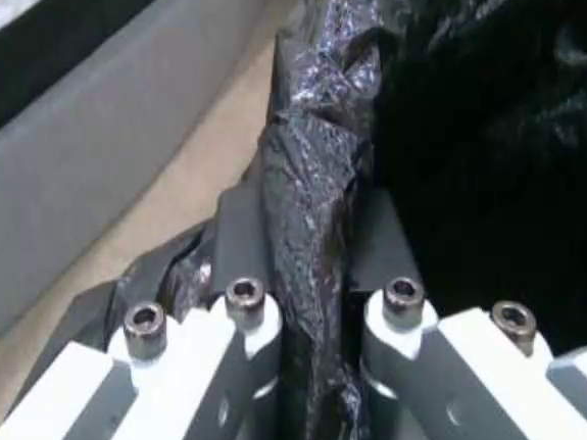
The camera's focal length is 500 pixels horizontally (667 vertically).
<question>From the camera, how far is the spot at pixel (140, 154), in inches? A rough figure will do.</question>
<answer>30in.</answer>
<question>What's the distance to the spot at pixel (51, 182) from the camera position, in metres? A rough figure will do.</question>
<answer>0.62m.</answer>
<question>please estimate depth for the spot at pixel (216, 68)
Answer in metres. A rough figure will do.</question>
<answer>0.94m.</answer>
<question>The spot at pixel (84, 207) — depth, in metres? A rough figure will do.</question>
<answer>0.68m.</answer>
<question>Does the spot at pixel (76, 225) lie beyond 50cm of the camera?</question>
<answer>Yes.</answer>
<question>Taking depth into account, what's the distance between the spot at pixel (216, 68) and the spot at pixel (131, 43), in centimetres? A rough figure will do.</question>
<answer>25cm.</answer>
